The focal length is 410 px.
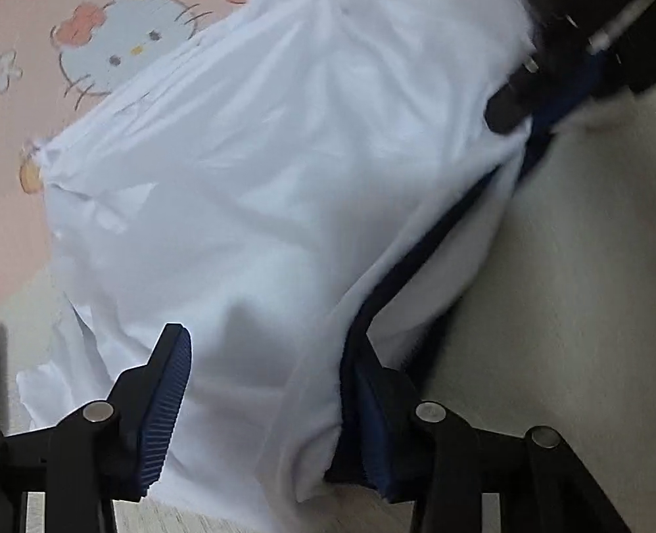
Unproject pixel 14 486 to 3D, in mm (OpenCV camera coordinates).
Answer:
(-62, 49, 56)

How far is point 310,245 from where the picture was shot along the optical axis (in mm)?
189

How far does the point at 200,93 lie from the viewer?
304 millimetres

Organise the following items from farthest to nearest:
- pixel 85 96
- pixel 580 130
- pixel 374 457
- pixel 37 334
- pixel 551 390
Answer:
pixel 85 96 > pixel 37 334 > pixel 580 130 > pixel 551 390 > pixel 374 457

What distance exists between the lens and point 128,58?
0.393 metres

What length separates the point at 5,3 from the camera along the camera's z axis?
29.9 centimetres

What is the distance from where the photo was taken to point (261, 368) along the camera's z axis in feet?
0.525

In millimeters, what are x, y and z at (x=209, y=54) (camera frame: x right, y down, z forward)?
(-112, -209, 348)

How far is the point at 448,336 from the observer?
15.4cm

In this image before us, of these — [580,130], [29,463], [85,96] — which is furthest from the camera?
[85,96]

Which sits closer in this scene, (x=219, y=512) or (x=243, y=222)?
(x=219, y=512)

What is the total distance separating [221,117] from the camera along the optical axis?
0.276 m

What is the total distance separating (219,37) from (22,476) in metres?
0.415

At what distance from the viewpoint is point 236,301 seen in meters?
0.177

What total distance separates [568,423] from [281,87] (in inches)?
10.43

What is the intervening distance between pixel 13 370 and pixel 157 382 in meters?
0.248

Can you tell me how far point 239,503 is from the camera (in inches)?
5.32

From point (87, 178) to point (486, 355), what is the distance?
0.334 m

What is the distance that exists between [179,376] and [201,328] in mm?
67

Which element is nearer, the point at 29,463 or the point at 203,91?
the point at 29,463

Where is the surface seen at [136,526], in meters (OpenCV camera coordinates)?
(-0.082, 0.126, 0.146)

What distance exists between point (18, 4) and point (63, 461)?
548mm

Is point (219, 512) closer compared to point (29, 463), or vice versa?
point (29, 463)
